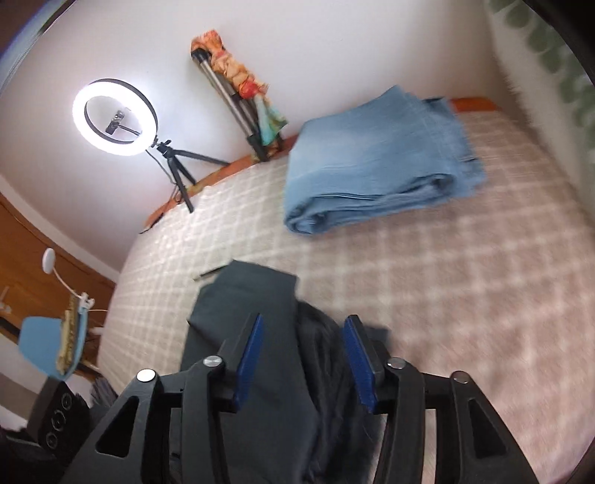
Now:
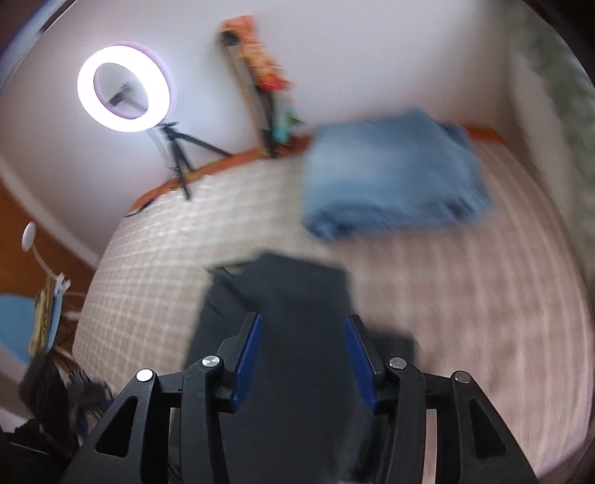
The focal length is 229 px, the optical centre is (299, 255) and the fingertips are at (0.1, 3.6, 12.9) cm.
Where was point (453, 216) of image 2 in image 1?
[438, 192]
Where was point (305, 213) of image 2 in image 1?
[285, 210]
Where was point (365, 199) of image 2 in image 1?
[341, 188]
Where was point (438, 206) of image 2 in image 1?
[421, 183]
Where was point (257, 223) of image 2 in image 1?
[248, 226]
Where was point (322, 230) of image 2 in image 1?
[301, 224]
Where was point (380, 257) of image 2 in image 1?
[362, 245]
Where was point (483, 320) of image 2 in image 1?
[478, 304]
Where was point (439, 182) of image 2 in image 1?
[417, 158]
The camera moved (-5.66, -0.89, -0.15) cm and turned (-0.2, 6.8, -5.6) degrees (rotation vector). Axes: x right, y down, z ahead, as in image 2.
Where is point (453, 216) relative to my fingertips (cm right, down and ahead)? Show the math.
Same point in image 1: (438, 192)
Lens distortion: too large to triangulate
Depth ~ 24.1 cm
Right of the camera ~ 19.6 cm
Down from the camera ~ -5.0 cm
From the fingertips = (right, down, depth) - fingertips = (19.6, -5.0, 24.1) - (0.1, 3.6, 12.9) = (19.5, -8.6, 11.2) cm
Between the fingers? no
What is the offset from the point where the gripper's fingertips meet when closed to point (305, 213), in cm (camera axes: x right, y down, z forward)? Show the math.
Same point in image 1: (285, 210)
Lens distortion: small
With the camera's turn undone = (285, 210) rotated by (0.2, -6.8, 5.6) degrees = (262, 206)
Parallax in x = 262 - 305 = -43 px
Pixels from centre = 262 - 299 = -37 px
Depth = (focal length * move right - pixels from centre * move ahead) / parallax = (229 * (-5.66) - (-37) * (-0.15)) / (-43) = (-1296.14 - 5.55) / (-43) = -1301.69 / (-43) = 30.3 cm
Right of the camera = (x - centre x) * depth / focal length = (305 - 299) * 30.3 / 229 = 0.8 cm
Down from the camera = (y - centre y) * depth / focal length = (213 - 255) * 30.3 / 229 = -5.6 cm
From the fingertips = (right, down, depth) - fingertips = (0.8, -5.6, 30.3) - (0.1, 3.6, 12.9) = (0.7, -9.2, 17.4) cm
Between the fingers? no
